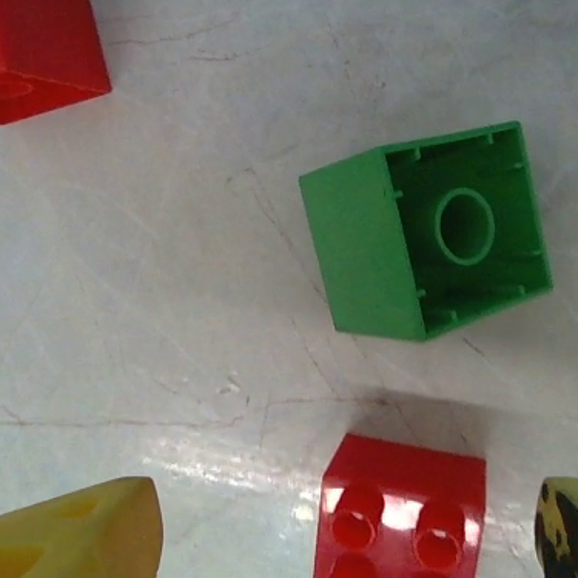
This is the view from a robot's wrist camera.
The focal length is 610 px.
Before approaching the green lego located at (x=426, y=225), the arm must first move 1.3 cm to the right and 3.7 cm up.
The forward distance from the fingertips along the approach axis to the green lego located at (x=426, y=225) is 2.6 cm.
